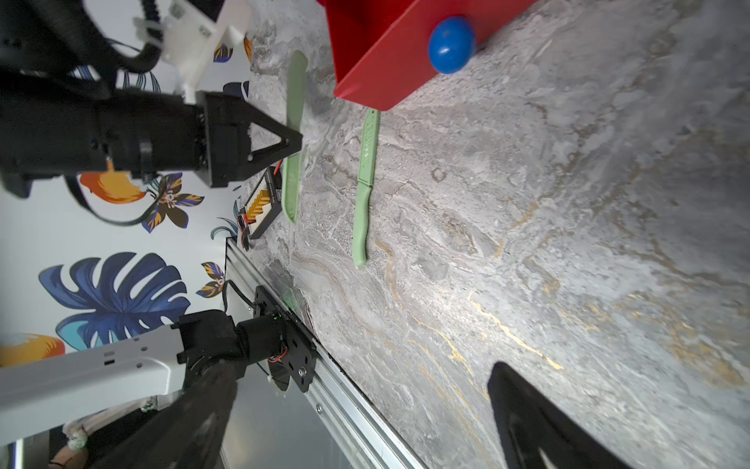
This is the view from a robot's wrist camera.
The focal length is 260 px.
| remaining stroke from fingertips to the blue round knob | 0.136 m |
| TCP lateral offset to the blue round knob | Right: 0.055 m |
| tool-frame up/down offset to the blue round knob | Up: 0.111 m |
